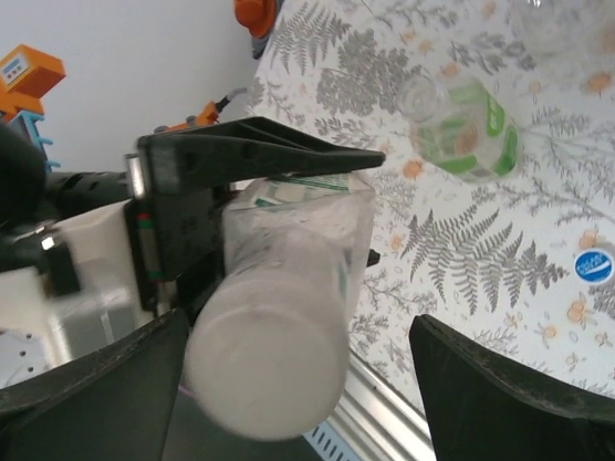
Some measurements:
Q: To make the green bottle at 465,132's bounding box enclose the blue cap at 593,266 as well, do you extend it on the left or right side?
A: Right.
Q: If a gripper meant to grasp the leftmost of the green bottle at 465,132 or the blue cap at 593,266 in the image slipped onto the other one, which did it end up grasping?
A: The blue cap.
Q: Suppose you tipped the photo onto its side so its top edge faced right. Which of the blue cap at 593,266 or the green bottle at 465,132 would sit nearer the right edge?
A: The green bottle.
